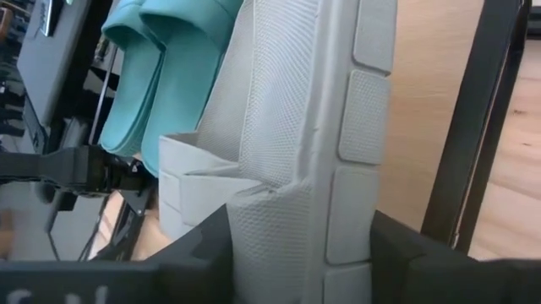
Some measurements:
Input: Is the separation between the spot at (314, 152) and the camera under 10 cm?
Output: Yes
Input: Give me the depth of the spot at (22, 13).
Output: About 292.7 cm
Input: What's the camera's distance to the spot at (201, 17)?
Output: About 21.2 cm
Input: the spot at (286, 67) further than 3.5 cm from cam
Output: Yes
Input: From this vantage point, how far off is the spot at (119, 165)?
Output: About 53.5 cm
